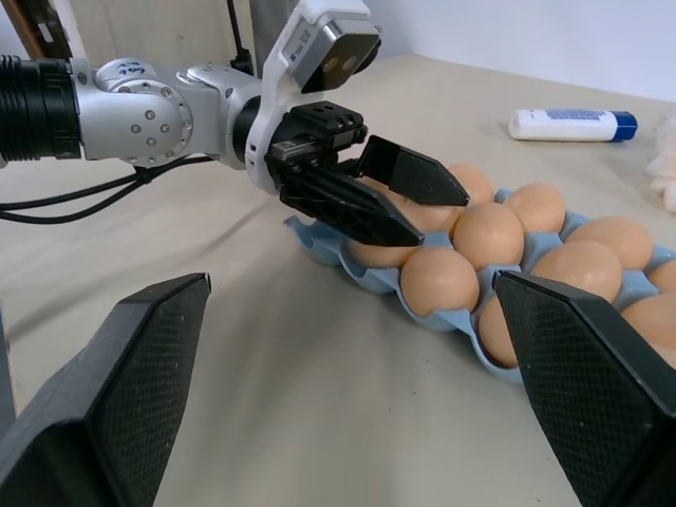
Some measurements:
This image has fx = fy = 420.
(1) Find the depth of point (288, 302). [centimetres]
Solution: 27.9 cm.
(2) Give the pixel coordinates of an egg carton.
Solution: (465, 317)
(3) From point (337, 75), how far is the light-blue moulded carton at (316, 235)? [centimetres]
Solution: 10.0 cm.
